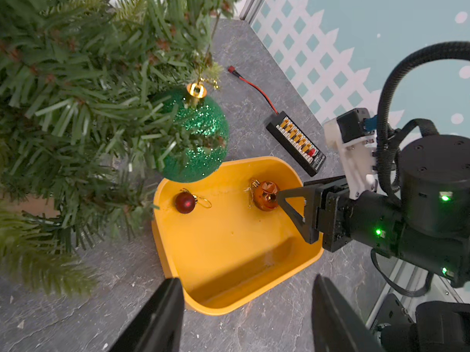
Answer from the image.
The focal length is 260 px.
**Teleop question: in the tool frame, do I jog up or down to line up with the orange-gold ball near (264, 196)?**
down

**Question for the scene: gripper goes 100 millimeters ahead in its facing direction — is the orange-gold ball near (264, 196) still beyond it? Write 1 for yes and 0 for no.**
1

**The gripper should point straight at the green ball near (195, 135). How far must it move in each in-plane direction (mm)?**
left 23; up 47

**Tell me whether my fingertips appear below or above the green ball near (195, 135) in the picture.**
below

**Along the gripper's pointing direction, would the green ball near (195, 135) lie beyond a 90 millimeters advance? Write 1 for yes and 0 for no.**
0

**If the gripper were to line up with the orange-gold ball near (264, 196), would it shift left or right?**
right

